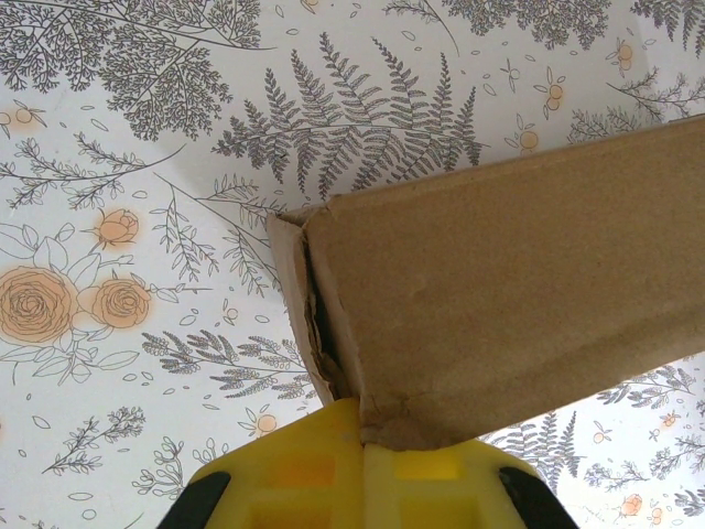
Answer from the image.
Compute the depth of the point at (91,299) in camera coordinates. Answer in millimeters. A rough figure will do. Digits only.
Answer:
220
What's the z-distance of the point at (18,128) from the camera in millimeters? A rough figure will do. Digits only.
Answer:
207
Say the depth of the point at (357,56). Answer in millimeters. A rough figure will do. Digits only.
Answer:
244
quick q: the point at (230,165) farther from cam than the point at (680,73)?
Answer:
no
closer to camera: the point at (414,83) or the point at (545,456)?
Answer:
point at (414,83)
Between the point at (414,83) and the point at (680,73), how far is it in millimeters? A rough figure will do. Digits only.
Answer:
200
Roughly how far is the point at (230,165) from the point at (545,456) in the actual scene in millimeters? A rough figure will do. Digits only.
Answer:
281
